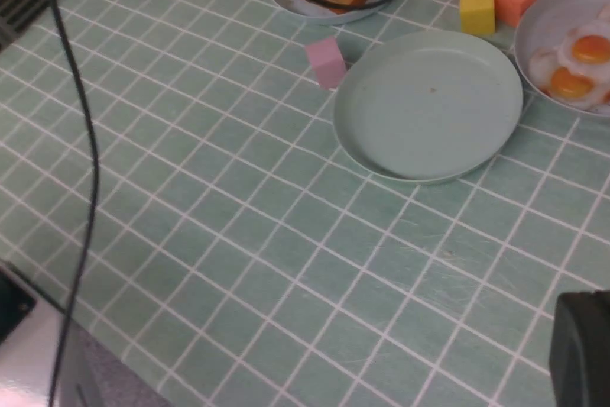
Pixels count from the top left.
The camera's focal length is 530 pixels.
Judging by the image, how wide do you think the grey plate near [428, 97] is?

Approximately 7.5 inches.

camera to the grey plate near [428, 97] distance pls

Approximately 22.2 inches.

